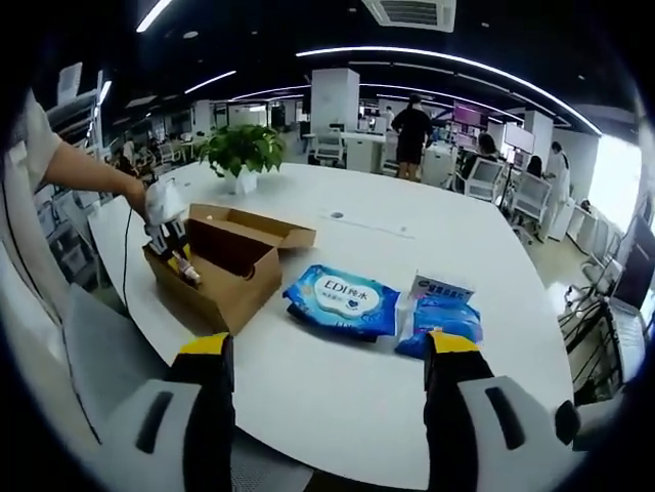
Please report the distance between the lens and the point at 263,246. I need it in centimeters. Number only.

38.1

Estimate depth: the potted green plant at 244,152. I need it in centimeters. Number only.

72.6

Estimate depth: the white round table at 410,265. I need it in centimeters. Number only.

47.3

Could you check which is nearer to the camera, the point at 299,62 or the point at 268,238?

point at 268,238

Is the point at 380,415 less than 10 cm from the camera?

nope

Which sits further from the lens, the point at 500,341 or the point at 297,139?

point at 297,139

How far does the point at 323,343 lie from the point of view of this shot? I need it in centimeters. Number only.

30.9

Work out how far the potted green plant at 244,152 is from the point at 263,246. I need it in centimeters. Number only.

53.2

